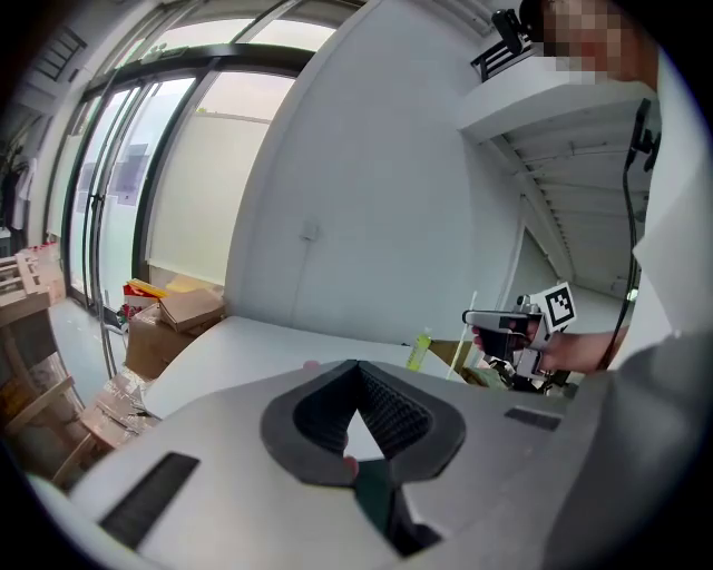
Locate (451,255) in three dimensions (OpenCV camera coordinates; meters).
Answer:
(0.689, -0.201, 1.108)

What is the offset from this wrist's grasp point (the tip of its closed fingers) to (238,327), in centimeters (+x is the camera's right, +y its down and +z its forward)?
(-52.0, 14.3, 52.7)

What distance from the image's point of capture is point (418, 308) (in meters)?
1.10

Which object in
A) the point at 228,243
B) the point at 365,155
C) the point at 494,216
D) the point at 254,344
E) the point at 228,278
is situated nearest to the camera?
the point at 254,344

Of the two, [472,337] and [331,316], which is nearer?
[331,316]

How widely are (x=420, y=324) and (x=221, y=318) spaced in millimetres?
1205

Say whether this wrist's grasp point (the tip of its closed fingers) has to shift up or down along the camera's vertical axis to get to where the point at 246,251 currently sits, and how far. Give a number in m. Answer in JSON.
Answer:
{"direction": "up", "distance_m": 0.210}

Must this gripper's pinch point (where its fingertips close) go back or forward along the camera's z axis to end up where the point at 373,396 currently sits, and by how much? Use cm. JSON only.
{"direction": "back", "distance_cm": 2.3}

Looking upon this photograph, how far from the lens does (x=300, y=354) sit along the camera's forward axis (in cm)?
62.0

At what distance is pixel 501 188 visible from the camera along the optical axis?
3.908ft

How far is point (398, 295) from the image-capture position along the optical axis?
103.1 cm

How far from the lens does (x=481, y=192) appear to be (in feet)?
3.62

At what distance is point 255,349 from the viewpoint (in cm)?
55.5

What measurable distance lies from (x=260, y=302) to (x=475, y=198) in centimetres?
166.5

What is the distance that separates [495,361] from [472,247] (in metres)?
1.79

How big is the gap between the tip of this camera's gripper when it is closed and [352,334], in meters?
0.92

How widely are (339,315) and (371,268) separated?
0.32 metres

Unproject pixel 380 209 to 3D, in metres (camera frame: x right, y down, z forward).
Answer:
(0.136, -0.410, 0.886)

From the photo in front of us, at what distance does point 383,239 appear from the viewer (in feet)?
3.04

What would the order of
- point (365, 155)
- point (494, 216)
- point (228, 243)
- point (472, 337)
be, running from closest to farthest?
point (365, 155) → point (228, 243) → point (494, 216) → point (472, 337)

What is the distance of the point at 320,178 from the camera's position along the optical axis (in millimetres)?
762

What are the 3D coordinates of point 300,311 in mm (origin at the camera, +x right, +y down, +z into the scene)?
(-301, 151, 874)

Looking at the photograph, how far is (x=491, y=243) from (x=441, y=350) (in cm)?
105.5

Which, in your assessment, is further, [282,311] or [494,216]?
[494,216]

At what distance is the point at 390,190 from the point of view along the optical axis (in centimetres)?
87.9

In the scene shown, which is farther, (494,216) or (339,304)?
(494,216)

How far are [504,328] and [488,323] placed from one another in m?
0.03
